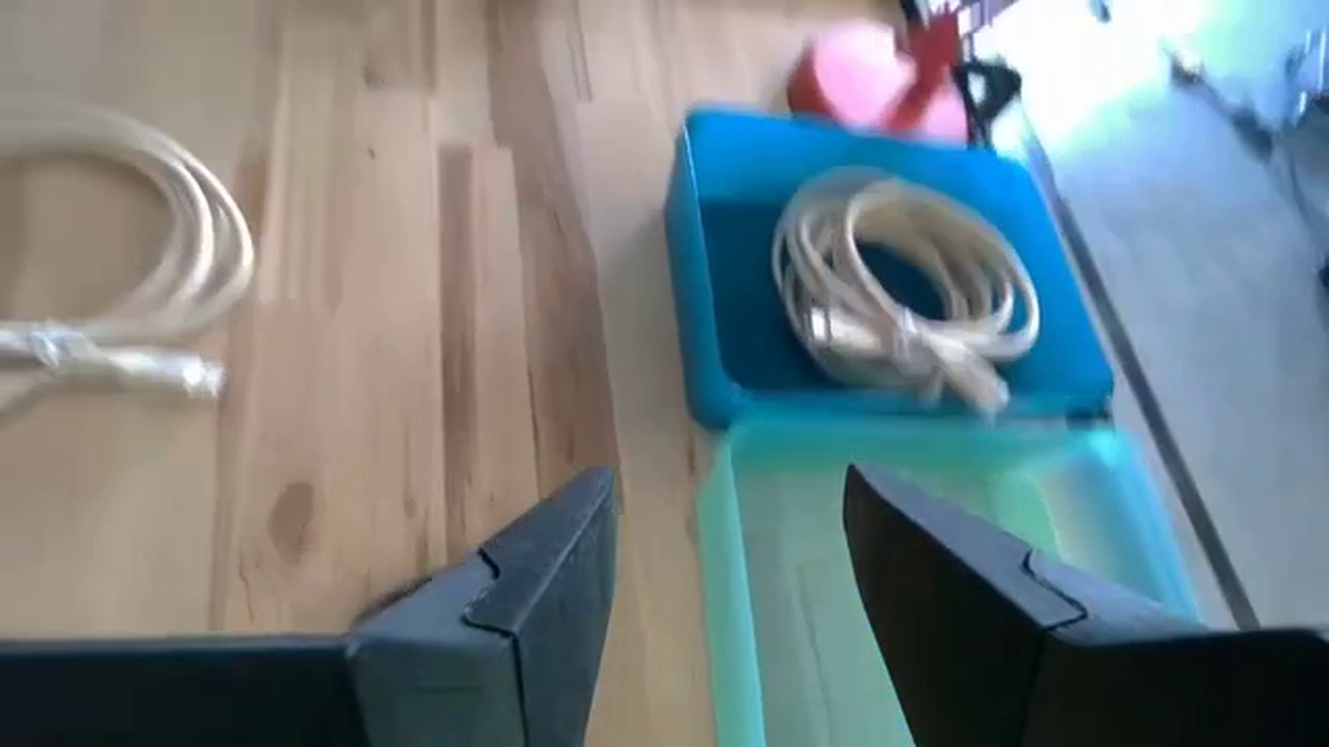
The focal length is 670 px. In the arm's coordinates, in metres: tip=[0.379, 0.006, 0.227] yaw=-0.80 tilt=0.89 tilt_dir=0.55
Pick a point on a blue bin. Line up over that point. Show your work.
Blue bin: at (750, 156)
Spot straight below the gripper: (571, 654)
Error right in the picture ≈ 0.083 m
Error up in the picture ≈ 0.281 m
Picture right, in the arm's axes = (cos(yaw), sin(yaw)) = (cos(-0.80), sin(-0.80)) = (0.697, -0.717)
Picture up, in the arm's axes = (-sin(yaw), cos(yaw)) = (0.717, 0.697)
Move = error right × picture right + error up × picture up = 0.083 × (0.697, -0.717) + 0.281 × (0.717, 0.697) = (0.259, 0.136) m
New position = tip + move = (0.379, 0.006) + (0.259, 0.136) = (0.638, 0.142) m
Distance to move = √(0.259² + 0.136²) = 0.293 m
Lined up before moving (within 0.02 m)? 0.293 ≥ 0.02, so no
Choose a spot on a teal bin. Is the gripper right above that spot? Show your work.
Teal bin: at (1049, 480)
Spot straight below the gripper: (571, 654)
Error right in the picture ≈ 0.290 m
Error up in the picture ≈ 0.107 m
Picture right, in the arm's axes = (cos(yaw), sin(yaw)) = (cos(-0.80), sin(-0.80)) = (0.697, -0.717)
Picture up, in the arm's axes = (-sin(yaw), cos(yaw)) = (0.717, 0.697)
Move = error right × picture right + error up × picture up = 0.290 × (0.697, -0.717) + 0.107 × (0.717, 0.697) = (0.279, -0.133) m
New position = tip + move = (0.379, 0.006) + (0.279, -0.133) = (0.658, -0.127) m
Distance to move = √(0.279² + (-0.133)²) = 0.309 m
Lined up (within 0.02 m)? 0.309 ≥ 0.02, so no
